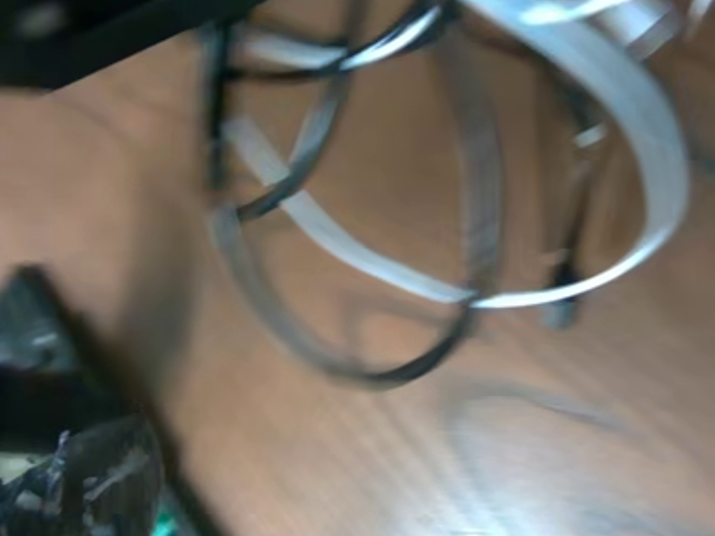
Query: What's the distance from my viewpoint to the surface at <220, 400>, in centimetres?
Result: Approximately 43.6 cm.
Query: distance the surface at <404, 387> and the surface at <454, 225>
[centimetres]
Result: Straight line: 10.3 cm.
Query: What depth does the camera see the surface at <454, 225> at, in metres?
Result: Maybe 0.369 m.
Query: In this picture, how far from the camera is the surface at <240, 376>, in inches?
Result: Around 17.1 in.
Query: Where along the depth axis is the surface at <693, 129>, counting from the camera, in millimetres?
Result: Estimated at 300 mm.
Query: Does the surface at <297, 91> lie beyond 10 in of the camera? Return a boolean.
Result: true
